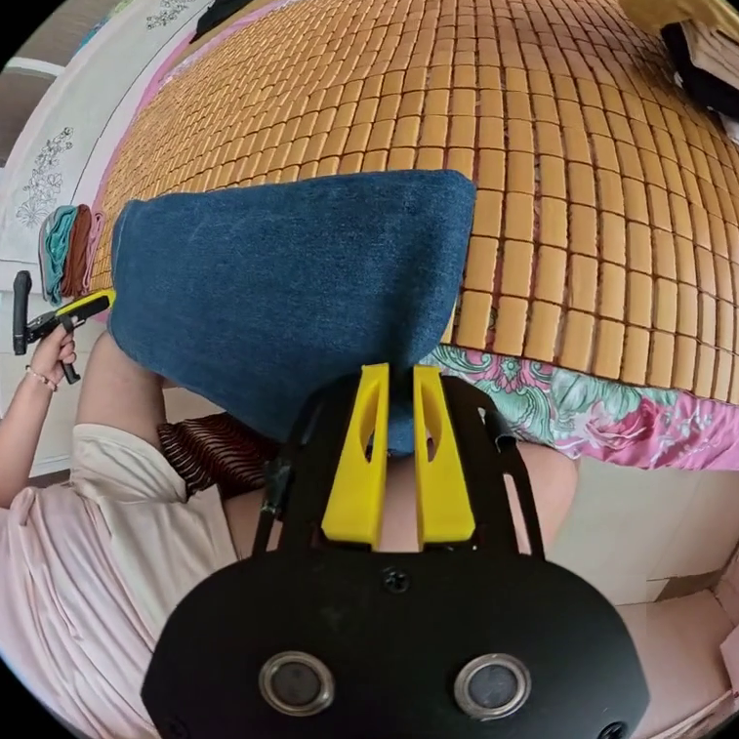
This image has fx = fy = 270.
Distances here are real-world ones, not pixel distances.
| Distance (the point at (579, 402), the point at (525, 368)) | 46 millimetres |
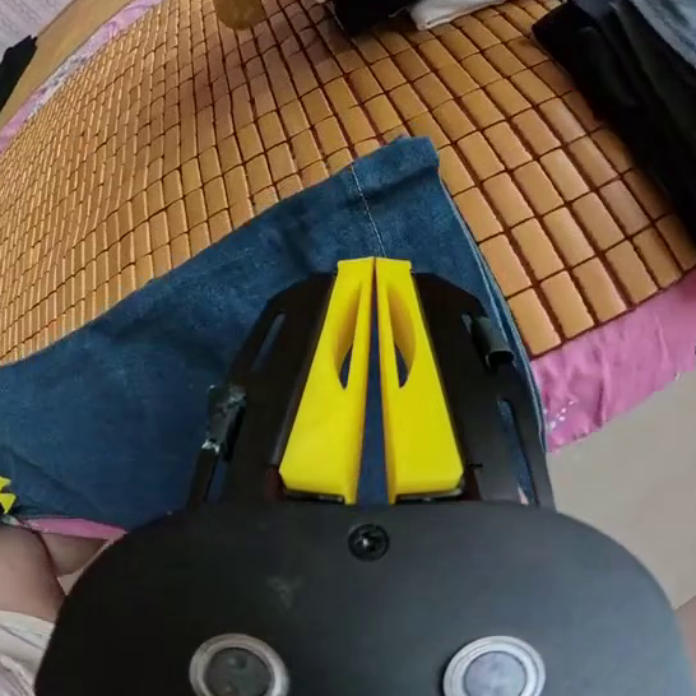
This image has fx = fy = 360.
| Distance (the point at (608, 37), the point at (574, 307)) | 192 millimetres |
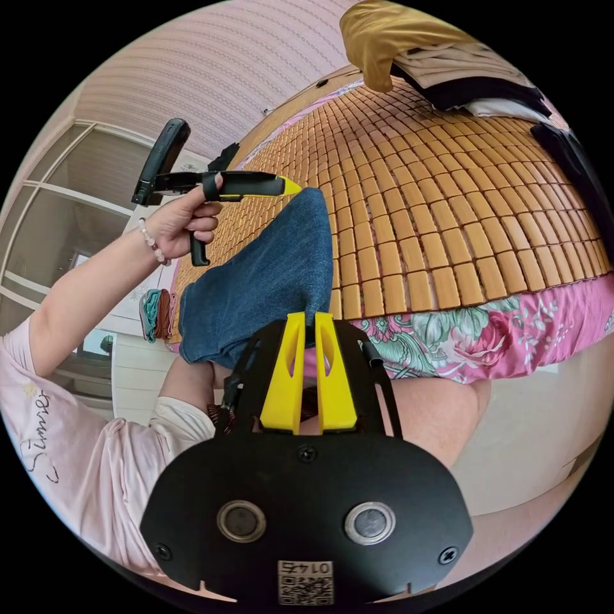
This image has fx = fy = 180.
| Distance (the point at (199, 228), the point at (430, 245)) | 267 millimetres |
